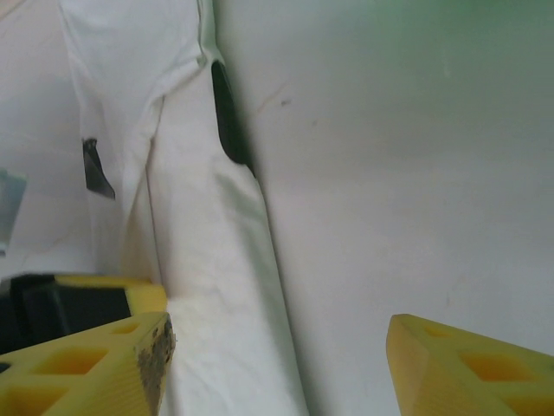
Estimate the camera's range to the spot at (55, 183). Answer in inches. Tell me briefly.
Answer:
The spot at (55, 183) lies at roughly 12.6 inches from the camera.
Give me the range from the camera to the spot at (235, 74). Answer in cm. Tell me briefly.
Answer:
The range from the camera to the spot at (235, 74) is 23.2 centimetres.
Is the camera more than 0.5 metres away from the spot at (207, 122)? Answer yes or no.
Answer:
No.
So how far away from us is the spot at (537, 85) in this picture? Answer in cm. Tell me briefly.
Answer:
The spot at (537, 85) appears at a camera distance of 15.0 centimetres.
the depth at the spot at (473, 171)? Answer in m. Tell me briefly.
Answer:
In camera coordinates, the spot at (473, 171) has a depth of 0.158 metres.
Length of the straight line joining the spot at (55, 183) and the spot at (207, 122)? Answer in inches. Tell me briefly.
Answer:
The 3D distance between the spot at (55, 183) and the spot at (207, 122) comes to 7.2 inches.
